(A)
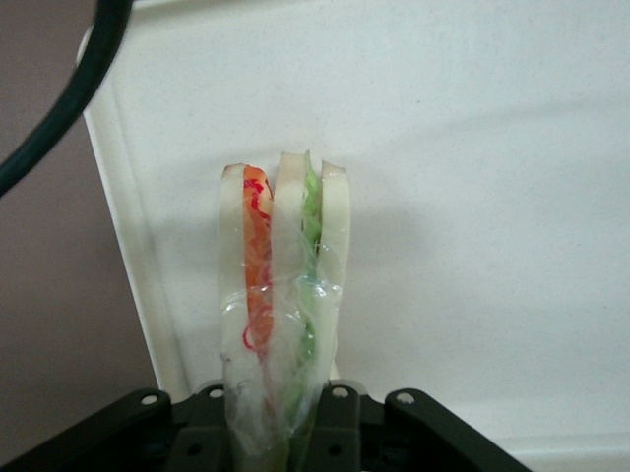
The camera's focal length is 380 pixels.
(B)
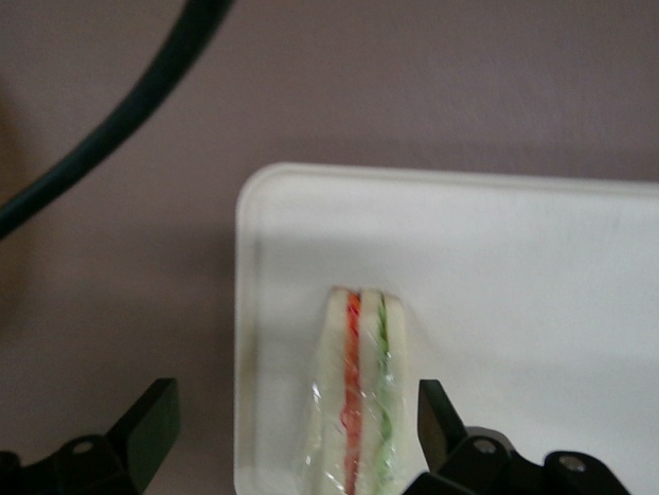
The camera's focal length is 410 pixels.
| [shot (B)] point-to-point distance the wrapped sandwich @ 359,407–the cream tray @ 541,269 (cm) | 14.0 |
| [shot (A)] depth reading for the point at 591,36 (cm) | 16.5 |
